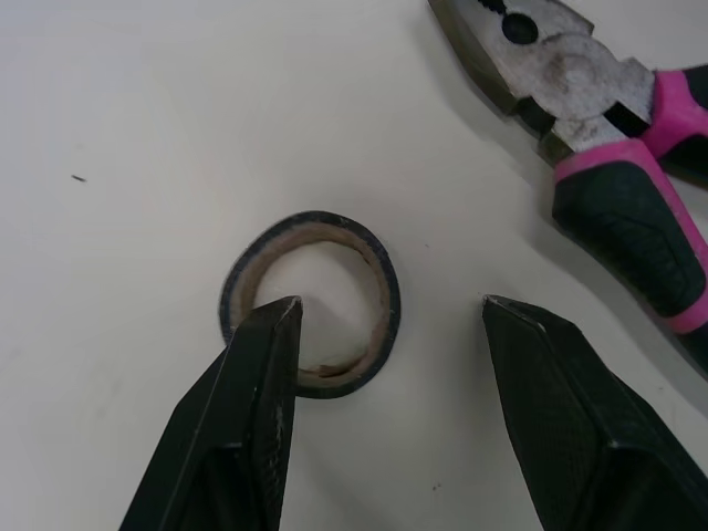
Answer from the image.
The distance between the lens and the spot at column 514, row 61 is 99 millimeters.
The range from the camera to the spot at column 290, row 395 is 93 millimeters.
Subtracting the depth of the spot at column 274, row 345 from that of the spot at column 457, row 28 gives 28 millimeters.
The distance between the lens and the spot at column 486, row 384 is 101 millimeters.
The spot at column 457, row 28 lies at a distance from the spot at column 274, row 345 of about 87 millimeters.
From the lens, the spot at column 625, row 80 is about 96 millimeters away.
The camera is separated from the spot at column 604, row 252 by 96 millimeters.
